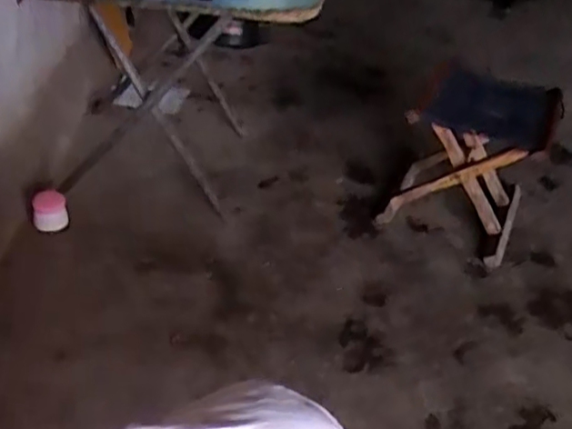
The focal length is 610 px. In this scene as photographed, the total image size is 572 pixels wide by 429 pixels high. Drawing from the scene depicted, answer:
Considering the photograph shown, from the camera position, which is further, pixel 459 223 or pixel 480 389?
pixel 459 223

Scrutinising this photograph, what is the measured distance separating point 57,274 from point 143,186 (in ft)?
0.81

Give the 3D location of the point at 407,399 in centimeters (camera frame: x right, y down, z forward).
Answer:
(19.0, 28.8, 95.2)

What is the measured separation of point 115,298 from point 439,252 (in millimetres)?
630

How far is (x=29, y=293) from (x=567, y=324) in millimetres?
949

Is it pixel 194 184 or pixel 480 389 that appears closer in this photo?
pixel 480 389

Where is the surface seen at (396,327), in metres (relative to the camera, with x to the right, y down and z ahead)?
(0.192, 0.196, 1.060)

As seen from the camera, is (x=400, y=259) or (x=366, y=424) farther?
(x=400, y=259)

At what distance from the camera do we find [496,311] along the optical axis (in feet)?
3.67

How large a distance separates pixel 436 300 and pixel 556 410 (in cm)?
26.3

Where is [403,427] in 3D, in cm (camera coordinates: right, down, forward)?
(17.4, 31.7, 90.9)

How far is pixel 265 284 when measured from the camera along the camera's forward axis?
43.10 inches

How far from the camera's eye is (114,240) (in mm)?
1134

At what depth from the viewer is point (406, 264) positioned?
120.2 centimetres

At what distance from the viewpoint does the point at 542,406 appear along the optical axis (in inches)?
38.45

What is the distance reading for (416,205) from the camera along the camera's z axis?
4.506 feet

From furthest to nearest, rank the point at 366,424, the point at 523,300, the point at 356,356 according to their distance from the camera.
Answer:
the point at 523,300
the point at 356,356
the point at 366,424

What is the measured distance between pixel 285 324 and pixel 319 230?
251mm

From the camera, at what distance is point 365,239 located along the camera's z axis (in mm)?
1276

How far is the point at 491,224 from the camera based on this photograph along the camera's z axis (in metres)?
1.29

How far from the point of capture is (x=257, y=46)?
179.5cm

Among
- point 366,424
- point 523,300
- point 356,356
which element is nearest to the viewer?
point 366,424

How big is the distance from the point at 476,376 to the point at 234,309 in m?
0.42
